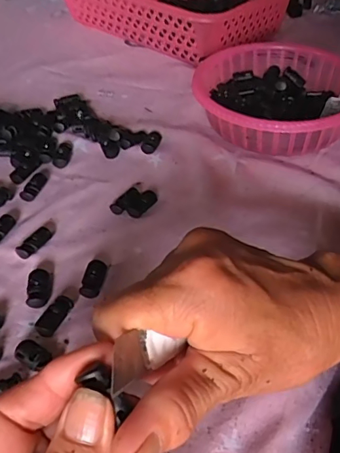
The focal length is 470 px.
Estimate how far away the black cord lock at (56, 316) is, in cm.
31.1
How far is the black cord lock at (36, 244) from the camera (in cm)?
35.2
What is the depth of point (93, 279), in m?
0.331
